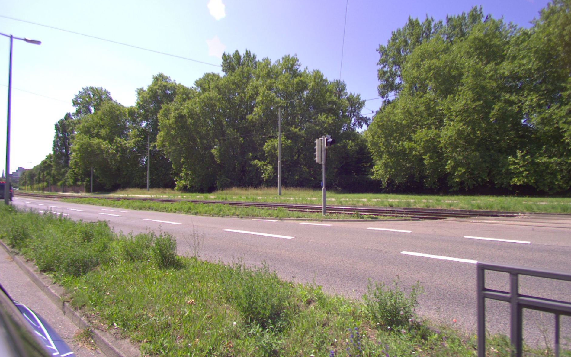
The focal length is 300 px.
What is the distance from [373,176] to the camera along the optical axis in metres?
43.4

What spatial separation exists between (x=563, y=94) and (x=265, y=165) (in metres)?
35.5

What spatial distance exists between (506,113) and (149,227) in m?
35.3

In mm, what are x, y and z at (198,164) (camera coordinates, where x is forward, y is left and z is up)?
(50374, 14636, 2292)

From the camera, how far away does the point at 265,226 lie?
11.5 m

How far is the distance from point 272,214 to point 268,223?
1.97m

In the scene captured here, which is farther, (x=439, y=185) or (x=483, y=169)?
(x=439, y=185)

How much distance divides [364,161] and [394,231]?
4403cm

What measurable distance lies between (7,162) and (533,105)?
136ft

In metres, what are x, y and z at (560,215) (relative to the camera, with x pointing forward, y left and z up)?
(13.98, -12.60, -1.65)

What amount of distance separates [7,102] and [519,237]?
21451 mm

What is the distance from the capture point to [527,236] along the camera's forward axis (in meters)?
8.70

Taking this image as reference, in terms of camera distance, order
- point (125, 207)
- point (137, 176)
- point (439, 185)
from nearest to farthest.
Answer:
1. point (125, 207)
2. point (439, 185)
3. point (137, 176)

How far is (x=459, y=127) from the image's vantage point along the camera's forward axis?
3184 cm

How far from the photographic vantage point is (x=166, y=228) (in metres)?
11.3

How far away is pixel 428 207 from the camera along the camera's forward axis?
18.0 meters

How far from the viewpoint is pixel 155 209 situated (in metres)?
21.0

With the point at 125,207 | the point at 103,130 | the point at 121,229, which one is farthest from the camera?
the point at 103,130

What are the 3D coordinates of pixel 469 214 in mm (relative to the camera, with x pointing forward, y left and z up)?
(15722, -9515, -1814)

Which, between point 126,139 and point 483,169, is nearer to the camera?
point 483,169

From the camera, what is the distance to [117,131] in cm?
6257

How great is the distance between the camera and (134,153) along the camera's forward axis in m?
59.6

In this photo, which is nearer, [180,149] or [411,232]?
[411,232]
